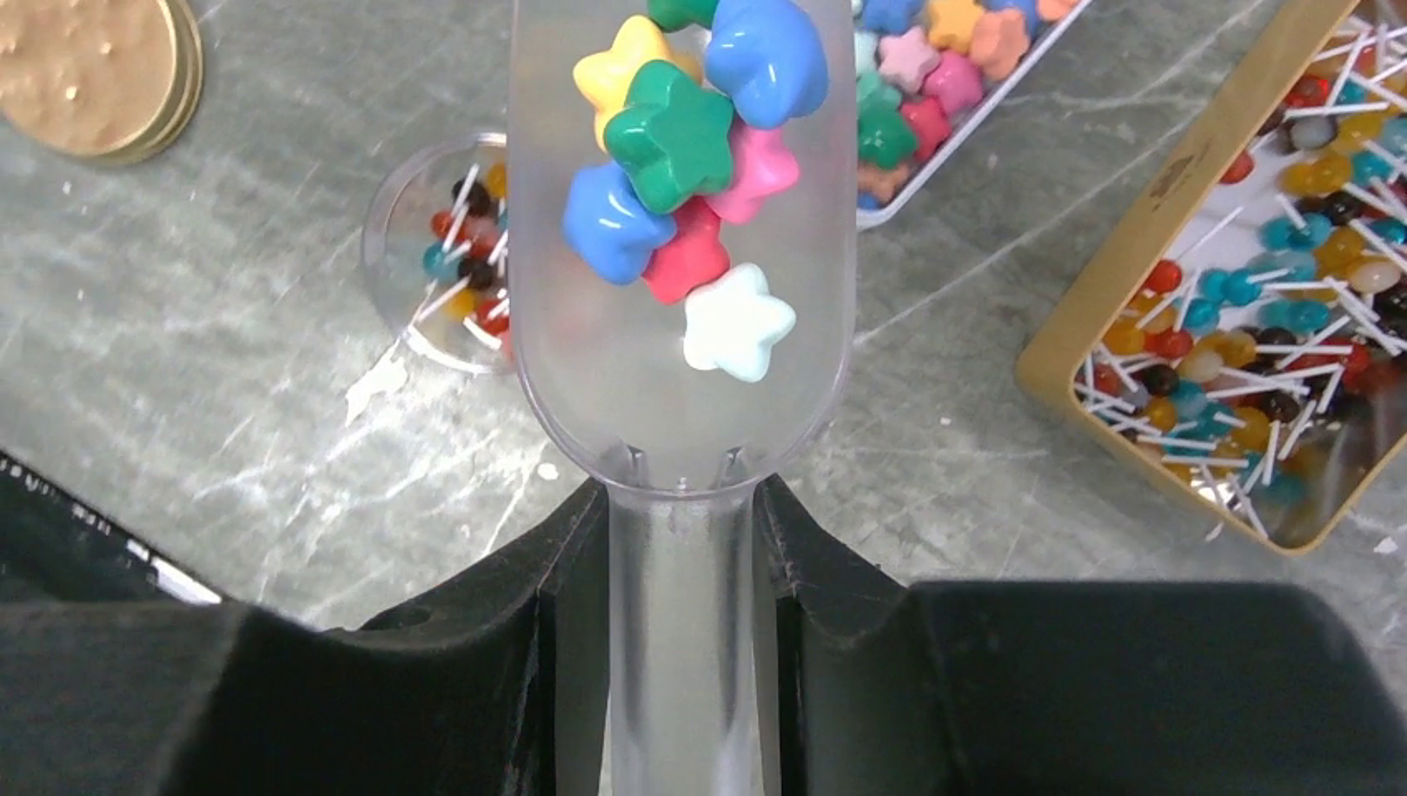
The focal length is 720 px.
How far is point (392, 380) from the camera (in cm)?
30.9
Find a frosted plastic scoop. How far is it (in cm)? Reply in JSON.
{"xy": [681, 349], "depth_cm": 12.1}
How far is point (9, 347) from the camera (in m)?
0.311
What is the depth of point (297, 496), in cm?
31.7
